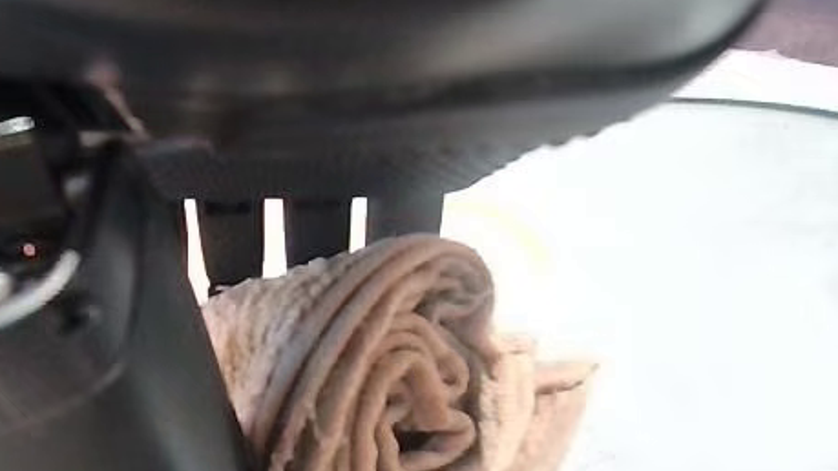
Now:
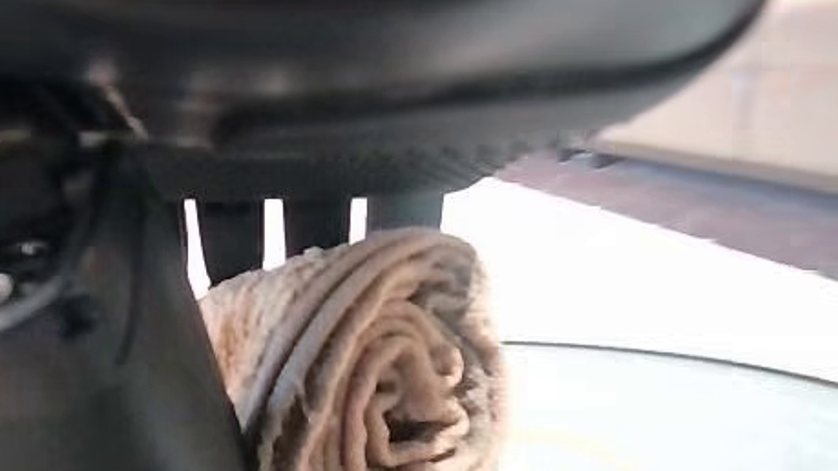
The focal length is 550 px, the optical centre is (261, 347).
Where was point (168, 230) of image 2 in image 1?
on the gripper
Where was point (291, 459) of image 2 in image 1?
moved
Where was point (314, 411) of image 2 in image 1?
moved
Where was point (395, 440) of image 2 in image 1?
moved
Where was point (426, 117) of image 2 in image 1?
on the gripper
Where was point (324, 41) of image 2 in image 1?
on the gripper
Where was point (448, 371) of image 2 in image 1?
moved
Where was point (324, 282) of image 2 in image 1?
moved
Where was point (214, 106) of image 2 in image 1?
on the gripper
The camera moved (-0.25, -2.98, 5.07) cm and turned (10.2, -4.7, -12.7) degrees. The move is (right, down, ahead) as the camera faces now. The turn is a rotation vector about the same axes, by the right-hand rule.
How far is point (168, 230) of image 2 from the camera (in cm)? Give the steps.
Match in image 1: it moves with the camera, so can't triangulate
Depth ≈ 6.5 cm
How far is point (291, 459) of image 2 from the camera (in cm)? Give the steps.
Match in image 1: it moved, so can't triangulate
Depth ≈ 7.3 cm
